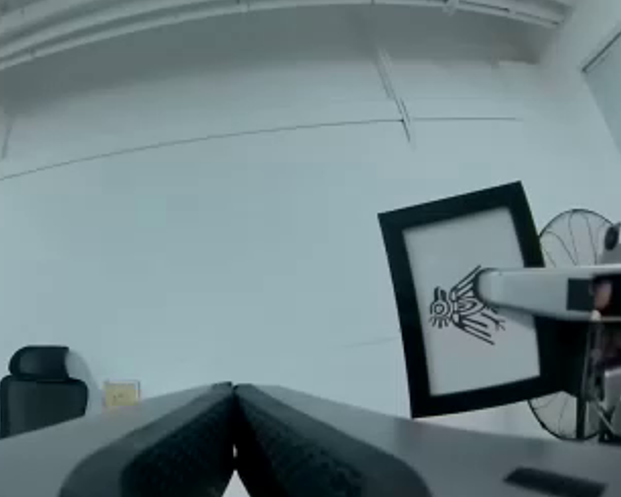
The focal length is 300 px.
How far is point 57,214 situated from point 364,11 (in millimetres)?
2385

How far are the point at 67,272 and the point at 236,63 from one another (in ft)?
5.046

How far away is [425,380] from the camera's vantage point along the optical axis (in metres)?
0.218

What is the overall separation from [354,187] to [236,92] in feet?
2.778

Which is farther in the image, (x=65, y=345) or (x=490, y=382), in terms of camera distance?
(x=65, y=345)

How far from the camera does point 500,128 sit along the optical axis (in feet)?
5.728

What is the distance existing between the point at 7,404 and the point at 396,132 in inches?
97.40

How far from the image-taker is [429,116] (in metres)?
1.686

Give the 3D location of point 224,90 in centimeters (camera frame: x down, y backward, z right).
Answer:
(-90.6, -156.1, -45.9)

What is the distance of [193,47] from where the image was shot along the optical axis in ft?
5.282

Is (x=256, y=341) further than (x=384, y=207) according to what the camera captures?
No

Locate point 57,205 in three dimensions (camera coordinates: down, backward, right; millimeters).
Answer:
(-223, -1292, -1356)

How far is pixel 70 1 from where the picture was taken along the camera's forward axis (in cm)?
92.1

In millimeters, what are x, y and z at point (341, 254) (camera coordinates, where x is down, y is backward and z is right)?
(29, -1447, 146)

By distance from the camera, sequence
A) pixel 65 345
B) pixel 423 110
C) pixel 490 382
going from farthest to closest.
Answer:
pixel 423 110 → pixel 65 345 → pixel 490 382

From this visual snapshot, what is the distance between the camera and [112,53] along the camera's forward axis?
5.046ft

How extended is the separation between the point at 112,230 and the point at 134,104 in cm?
78.7

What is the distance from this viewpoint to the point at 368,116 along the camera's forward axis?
1.627 m

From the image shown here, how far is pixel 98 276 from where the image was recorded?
4.141 feet

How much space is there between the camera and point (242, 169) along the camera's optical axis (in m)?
1.468

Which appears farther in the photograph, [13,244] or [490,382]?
[13,244]

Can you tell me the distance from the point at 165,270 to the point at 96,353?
0.539 meters

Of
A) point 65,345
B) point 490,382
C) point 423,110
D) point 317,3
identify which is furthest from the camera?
point 423,110
